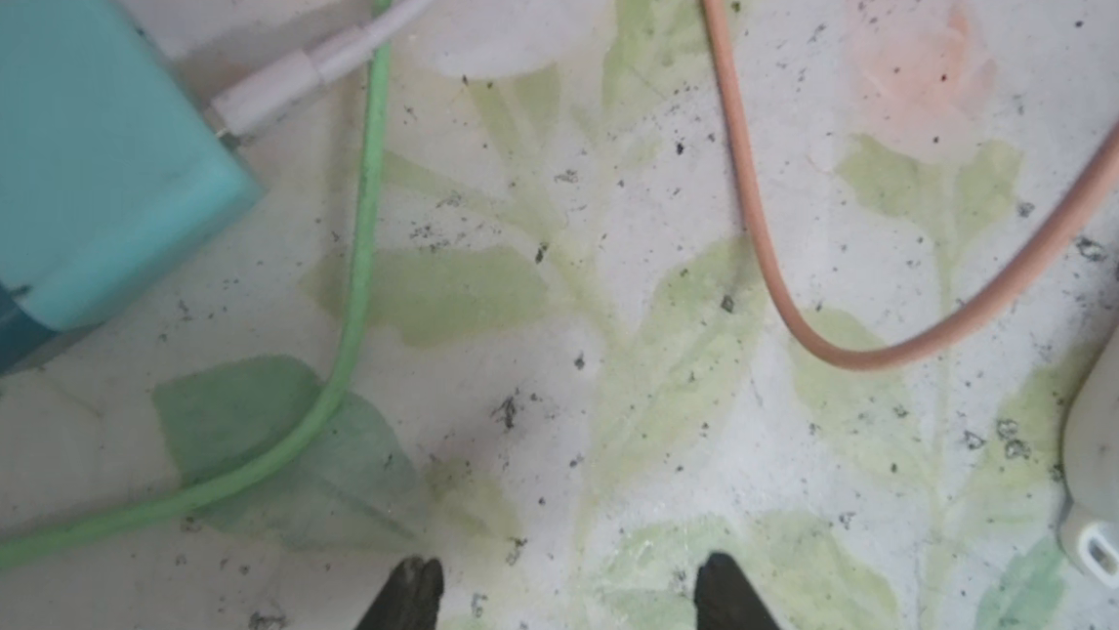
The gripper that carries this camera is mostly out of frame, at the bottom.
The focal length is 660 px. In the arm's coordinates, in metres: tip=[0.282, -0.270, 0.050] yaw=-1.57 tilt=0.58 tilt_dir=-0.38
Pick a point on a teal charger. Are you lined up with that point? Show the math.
Teal charger: at (9, 169)
Where the gripper would land: (516, 511)
Gap right in the picture: about -0.074 m
Gap up in the picture: about 0.058 m
Picture right, in the arm's axes = (cos(yaw), sin(yaw)) = (cos(-1.57), sin(-1.57)) = (0.001, -1.000)
Picture up, in the arm's axes = (-sin(yaw), cos(yaw)) = (1.000, 0.001)
Move = gap right * picture right + gap up * picture up = -0.074 * (0.001, -1.000) + 0.058 * (1.000, 0.001) = (0.058, 0.074) m
Target = tip + move = (0.282, -0.270) + (0.058, 0.074) = (0.340, -0.196) m
Distance to move = sqrt(0.058^2 + 0.074^2) = 0.094 m
Lined up (within 0.02 m)? 0.094 >= 0.02, so no
